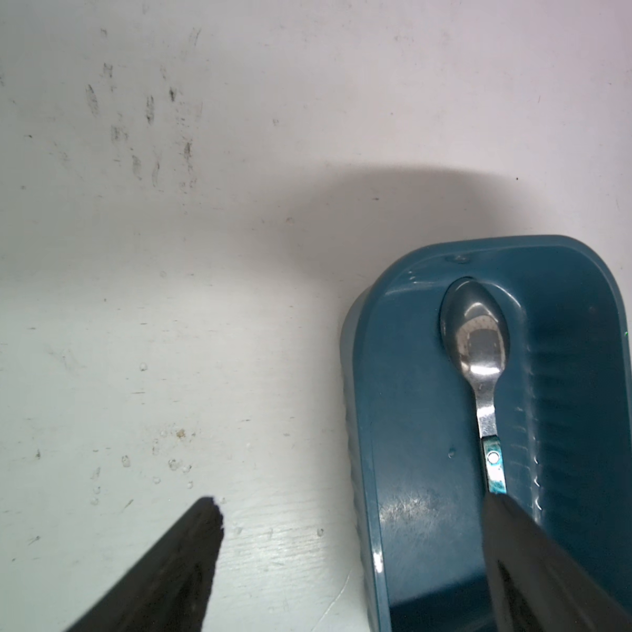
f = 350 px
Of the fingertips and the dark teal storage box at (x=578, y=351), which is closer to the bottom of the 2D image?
the fingertips
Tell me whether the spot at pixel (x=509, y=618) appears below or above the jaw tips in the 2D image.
below
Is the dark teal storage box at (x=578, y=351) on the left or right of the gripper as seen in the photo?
right
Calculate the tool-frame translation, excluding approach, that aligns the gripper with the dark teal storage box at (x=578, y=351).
right by 14.0 cm, down by 3.4 cm
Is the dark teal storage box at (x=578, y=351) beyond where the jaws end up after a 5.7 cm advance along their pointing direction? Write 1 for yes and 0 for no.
1
